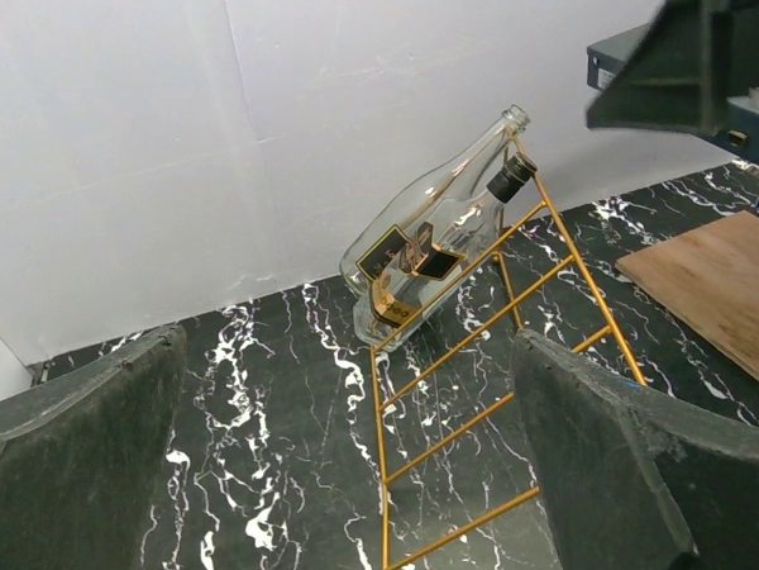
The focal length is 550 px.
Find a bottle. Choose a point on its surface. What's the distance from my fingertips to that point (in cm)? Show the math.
Where the fingertips would meet: pixel (345, 342), depth ≈ 14.9 cm
Bottle: pixel (452, 181), depth ≈ 64.8 cm
Ahead = object depth - fingertip depth = 64.8 - 14.9 = 49.9 cm
Right of the fingertips ≈ 11.8 cm
Down from the fingertips ≈ -13.0 cm
Straight-line distance = sqrt(ahead^2 + right^2 + down^2) = sqrt(49.9^2 + 11.8^2 + (-13.0)^2) = 52.9 cm
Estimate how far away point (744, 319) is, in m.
0.626
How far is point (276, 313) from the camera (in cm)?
77.2
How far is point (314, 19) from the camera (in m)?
0.612
